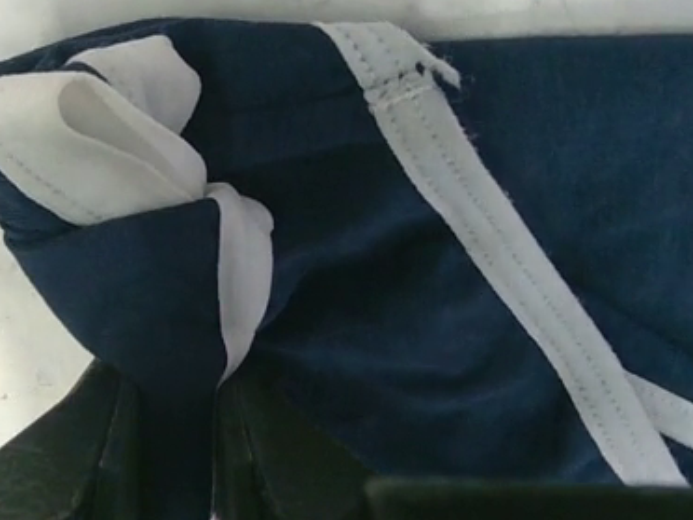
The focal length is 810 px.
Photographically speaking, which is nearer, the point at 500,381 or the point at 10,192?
the point at 10,192

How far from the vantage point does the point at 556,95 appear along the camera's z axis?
0.122m

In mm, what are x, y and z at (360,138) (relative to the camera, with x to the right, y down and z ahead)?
(1, -17, 119)

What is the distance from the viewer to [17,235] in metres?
0.106

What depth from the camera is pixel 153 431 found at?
0.383 feet

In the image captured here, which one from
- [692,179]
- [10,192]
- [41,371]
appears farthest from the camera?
[41,371]

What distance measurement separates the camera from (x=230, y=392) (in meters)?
0.111

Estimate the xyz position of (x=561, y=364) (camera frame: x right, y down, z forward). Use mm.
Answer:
(33, 17, 138)

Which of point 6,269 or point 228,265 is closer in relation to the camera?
point 228,265

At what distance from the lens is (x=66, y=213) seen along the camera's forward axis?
101 millimetres

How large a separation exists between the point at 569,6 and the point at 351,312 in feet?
0.178

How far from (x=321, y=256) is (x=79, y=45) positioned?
0.048m

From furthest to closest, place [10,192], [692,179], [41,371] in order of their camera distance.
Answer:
[41,371], [692,179], [10,192]

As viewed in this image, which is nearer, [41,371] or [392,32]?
[392,32]

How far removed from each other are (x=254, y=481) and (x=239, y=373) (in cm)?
3.8

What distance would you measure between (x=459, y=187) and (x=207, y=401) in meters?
0.048

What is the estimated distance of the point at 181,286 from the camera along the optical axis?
4.31 inches

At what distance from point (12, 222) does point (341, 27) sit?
5.3cm

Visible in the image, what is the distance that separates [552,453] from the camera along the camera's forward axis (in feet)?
0.485

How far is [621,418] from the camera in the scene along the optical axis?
0.469 ft

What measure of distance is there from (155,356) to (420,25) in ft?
0.199

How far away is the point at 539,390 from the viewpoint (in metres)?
0.142

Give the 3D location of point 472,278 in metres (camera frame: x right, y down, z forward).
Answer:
(0.019, 0.003, 0.132)
